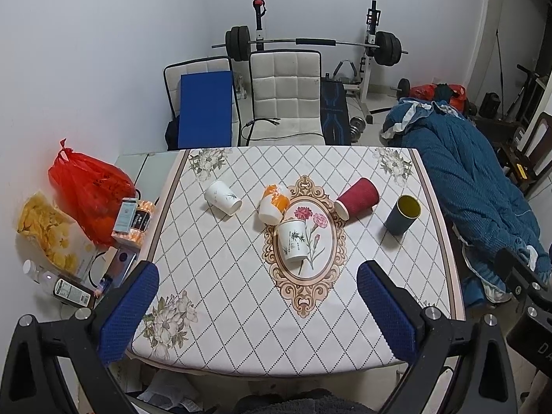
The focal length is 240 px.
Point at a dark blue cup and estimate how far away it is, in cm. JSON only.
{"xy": [403, 214], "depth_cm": 49.2}
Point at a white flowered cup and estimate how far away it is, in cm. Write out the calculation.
Pixel: (292, 241)
Edges: (290, 220), (296, 262)
Size in the image = sqrt((296 - 290)**2 + (262 - 220)**2) = 42 px
Physical size ~ 9.9 cm
Depth = focal length * physical size / size in the image = 240 * 9.9 / 42 = 56.6 cm
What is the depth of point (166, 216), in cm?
67.6
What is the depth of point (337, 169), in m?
0.724
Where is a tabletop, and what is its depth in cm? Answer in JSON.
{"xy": [240, 325], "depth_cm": 47.7}
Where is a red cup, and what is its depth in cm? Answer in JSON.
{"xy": [358, 196], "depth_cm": 57.7}
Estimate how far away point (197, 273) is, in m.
0.562
